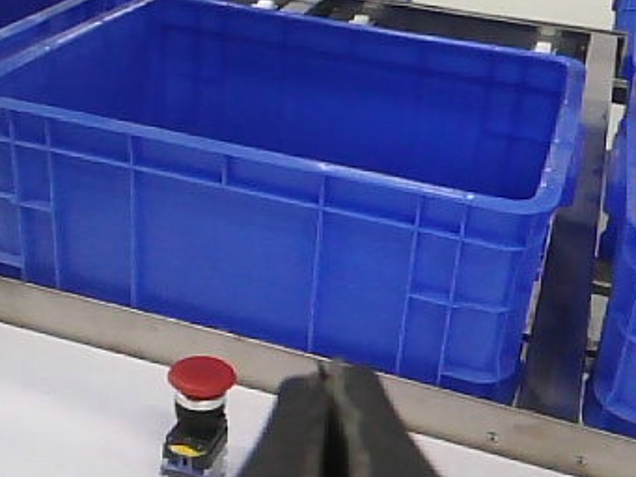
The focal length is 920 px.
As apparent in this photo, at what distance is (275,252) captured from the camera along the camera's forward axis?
63.0cm

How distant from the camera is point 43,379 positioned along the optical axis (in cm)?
65.3

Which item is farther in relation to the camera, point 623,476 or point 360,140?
point 360,140

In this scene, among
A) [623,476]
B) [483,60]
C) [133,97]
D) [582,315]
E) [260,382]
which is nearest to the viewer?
[623,476]

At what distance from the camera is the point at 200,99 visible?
0.94 metres

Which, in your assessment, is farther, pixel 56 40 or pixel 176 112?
pixel 176 112

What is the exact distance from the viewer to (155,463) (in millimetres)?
578

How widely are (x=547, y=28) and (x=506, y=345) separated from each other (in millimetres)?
977

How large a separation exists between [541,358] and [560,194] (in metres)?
0.15

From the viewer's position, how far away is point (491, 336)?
60.8cm

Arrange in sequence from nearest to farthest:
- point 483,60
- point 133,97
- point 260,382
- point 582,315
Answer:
point 260,382
point 582,315
point 483,60
point 133,97

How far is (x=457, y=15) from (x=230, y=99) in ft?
2.23

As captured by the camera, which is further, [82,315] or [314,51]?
[314,51]

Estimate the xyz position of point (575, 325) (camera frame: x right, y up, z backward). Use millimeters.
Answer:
(197, -66, -712)

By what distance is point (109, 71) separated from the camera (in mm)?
841

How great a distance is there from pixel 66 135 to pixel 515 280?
0.32 m

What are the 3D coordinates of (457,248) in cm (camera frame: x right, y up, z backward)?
(8.8, -0.6, -58.2)

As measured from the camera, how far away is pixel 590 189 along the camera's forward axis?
931 mm

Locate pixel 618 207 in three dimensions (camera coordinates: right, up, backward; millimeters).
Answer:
(200, 21, -614)

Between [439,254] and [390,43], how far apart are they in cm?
32.9

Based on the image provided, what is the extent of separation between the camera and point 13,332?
706mm

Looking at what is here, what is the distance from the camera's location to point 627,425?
0.61 meters

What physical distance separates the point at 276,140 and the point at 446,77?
18.8 cm
